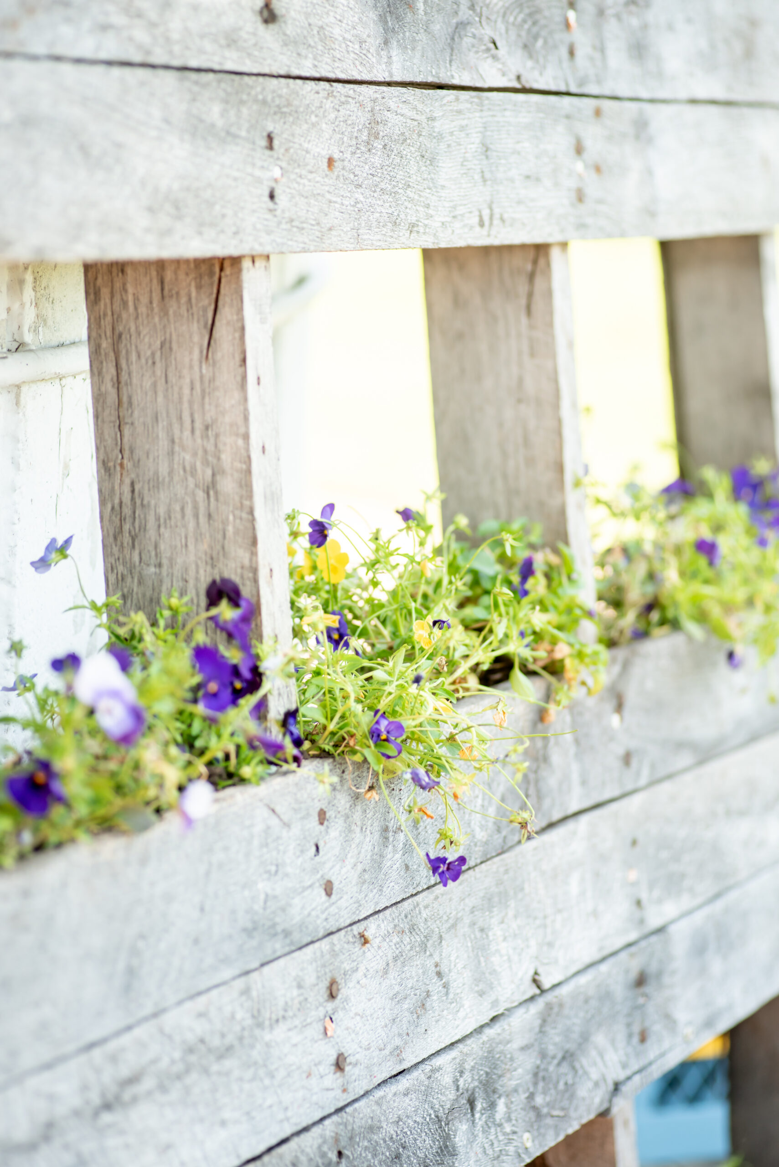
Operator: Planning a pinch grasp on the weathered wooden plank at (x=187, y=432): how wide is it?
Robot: roughly 10.2 centimetres
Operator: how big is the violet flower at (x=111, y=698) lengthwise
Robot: roughly 4.7 centimetres
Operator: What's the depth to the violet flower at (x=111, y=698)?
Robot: roughly 79.7 centimetres
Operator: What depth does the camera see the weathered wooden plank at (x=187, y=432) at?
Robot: roughly 94.6 centimetres
